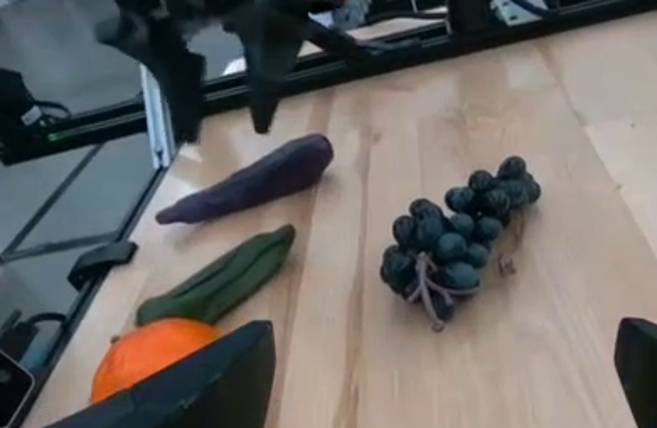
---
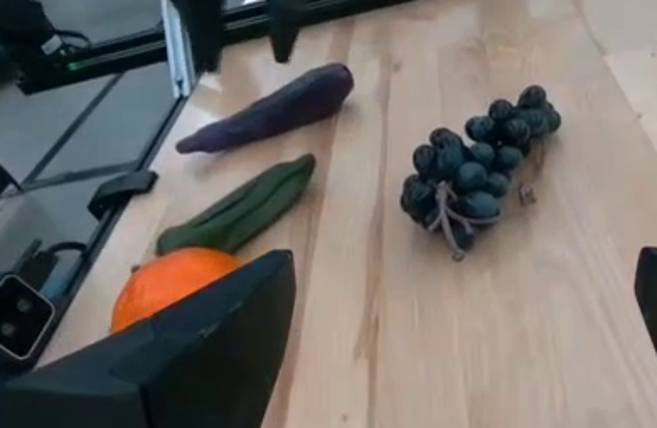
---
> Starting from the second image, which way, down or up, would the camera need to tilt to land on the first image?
up
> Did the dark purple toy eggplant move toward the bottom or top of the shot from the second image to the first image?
bottom
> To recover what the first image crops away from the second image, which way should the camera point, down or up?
down
